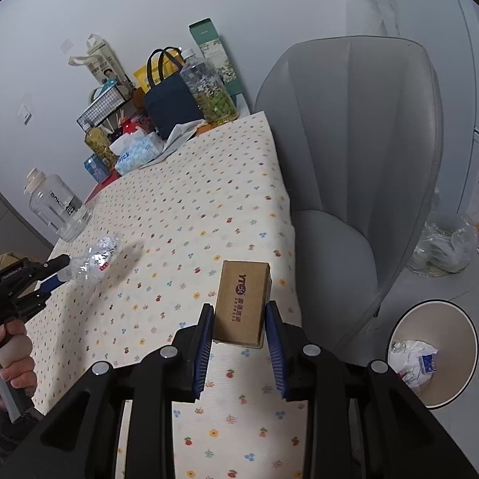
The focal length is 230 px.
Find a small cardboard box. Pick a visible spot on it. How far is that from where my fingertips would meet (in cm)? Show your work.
Where the fingertips would meet: at (239, 312), depth: about 12.9 cm
Small cardboard box: at (244, 287), depth: about 11.9 cm
Ahead = object depth - fingertip depth = 11.9 - 12.9 = -1.0 cm
Right of the fingertips: about 0.3 cm
Down from the fingertips: about -1.7 cm
Distance = sqrt(ahead^2 + right^2 + down^2) = sqrt((-1.0)^2 + 0.3^2 + (-1.7)^2) = 2.0 cm
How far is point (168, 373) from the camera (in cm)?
6.9
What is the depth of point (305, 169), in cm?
56.1
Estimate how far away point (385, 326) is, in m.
0.72
